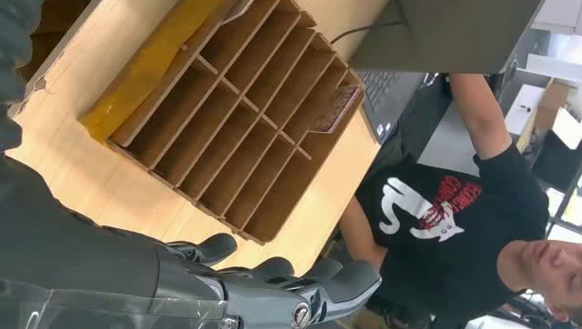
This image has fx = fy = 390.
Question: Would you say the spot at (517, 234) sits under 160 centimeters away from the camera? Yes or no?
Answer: Yes

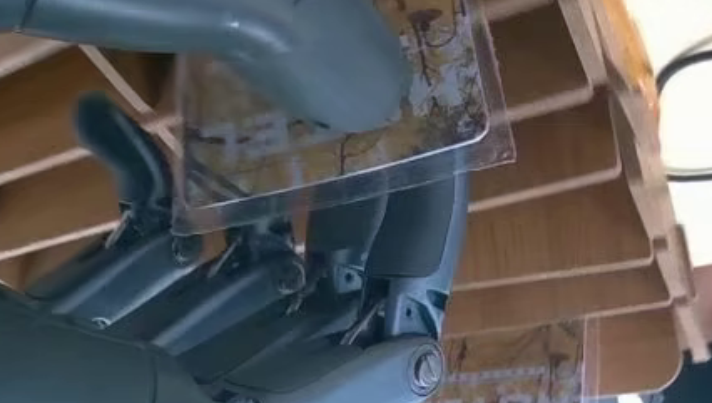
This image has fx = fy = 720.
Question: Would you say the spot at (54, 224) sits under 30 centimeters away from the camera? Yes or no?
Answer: Yes

